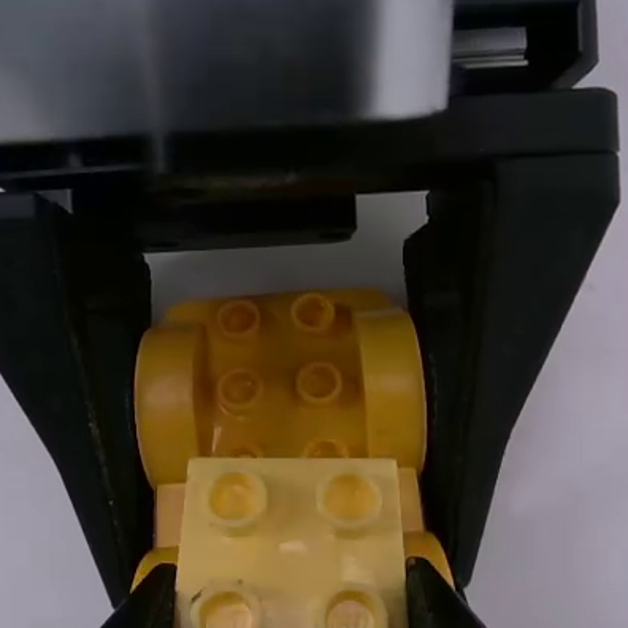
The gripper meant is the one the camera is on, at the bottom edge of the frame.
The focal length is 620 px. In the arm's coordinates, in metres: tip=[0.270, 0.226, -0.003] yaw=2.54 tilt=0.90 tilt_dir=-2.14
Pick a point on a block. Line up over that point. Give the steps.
Block: pixel (291, 592)
Where the gripper would land: (288, 598)
Offset right in the picture ≈ 0.001 m
Offset up in the picture ≈ 0.001 m
Picture right, in the arm's axes = (cos(yaw), sin(yaw)) = (cos(2.54), sin(2.54)) = (-0.824, 0.566)
Picture up, in the arm's axes = (-sin(yaw), cos(yaw)) = (-0.566, -0.824)
Move = offset right × picture right + offset up × picture up = 0.001 × (-0.824, 0.566) + 0.001 × (-0.566, -0.824) = (-0.001, 0.000) m
Target = tip + move = (0.270, 0.226) + (-0.001, 0.000) = (0.269, 0.226) m
Length of the move = √((-0.001)² + 0.000²) = 0.001 m
Lined up before moving (within 0.02 m)? 0.001 < 0.02, so yes
